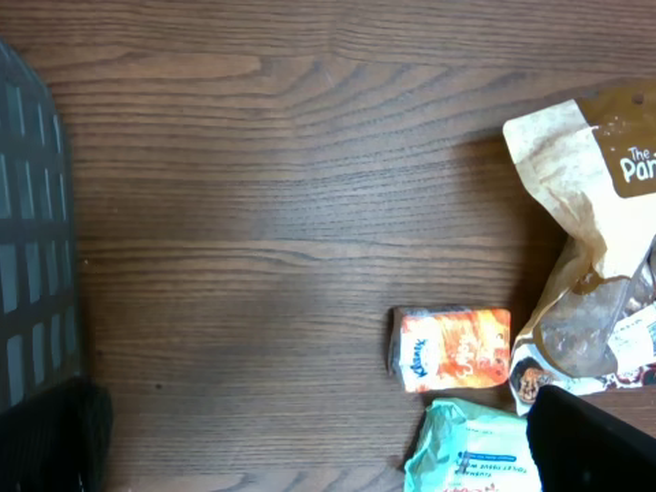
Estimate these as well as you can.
Q: Trimming the image from the bottom edge upward, which of the tan Pantree pouch or the teal wipes pack stays visible longer?
A: the tan Pantree pouch
Q: Going left to right through the image, is the tan Pantree pouch the first of the tan Pantree pouch and the teal wipes pack you would count?
A: no
Q: If the image is rotated 180 degrees, which side of the teal wipes pack does the tan Pantree pouch end up on: right or left?
A: left
Q: Tearing strips off a print of this image starting at its bottom, which of the tan Pantree pouch or the teal wipes pack is torn away first?
A: the teal wipes pack
Q: Which edge of the photo, right or left, is the snack bag @ (448, 340) farther from?
A: left
